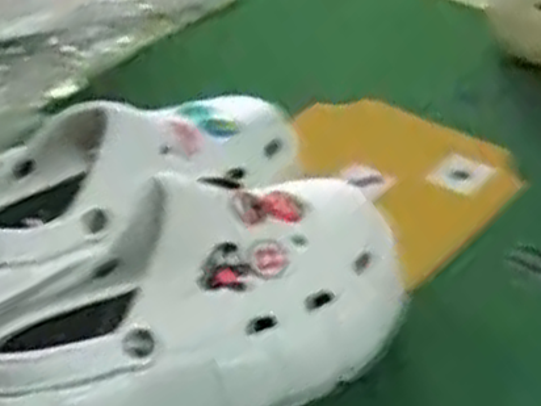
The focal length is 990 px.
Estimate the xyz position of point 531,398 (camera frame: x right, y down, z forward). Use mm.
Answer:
(172, 130, 642)

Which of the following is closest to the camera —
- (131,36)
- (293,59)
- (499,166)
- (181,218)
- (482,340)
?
(181,218)

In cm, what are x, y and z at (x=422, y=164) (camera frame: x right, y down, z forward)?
(11.6, -2.9, 75.5)

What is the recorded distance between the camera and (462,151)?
0.755 m

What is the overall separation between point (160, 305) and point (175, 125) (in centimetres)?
16.2

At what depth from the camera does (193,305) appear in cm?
54.1

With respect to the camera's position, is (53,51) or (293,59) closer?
(53,51)

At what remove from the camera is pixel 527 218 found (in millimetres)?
678

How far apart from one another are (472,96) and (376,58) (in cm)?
40.4

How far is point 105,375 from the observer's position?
1.713 ft

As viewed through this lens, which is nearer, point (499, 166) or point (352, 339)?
point (352, 339)

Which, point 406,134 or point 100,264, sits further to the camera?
point 406,134

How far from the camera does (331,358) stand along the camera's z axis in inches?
22.55

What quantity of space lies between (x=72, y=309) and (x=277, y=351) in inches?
4.60

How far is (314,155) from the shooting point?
0.754 metres

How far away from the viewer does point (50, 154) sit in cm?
66.8

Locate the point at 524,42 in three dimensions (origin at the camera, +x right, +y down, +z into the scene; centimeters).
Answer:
(21.7, -13.8, 83.0)

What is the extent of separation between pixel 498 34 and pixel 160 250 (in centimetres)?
43.1

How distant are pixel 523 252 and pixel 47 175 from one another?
0.319 metres

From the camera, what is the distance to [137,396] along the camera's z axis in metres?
0.528

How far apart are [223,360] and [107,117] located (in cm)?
18.9

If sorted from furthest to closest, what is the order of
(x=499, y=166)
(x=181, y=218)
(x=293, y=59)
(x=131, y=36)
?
(x=293, y=59) > (x=131, y=36) > (x=499, y=166) > (x=181, y=218)

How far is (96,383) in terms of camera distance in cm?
52.1
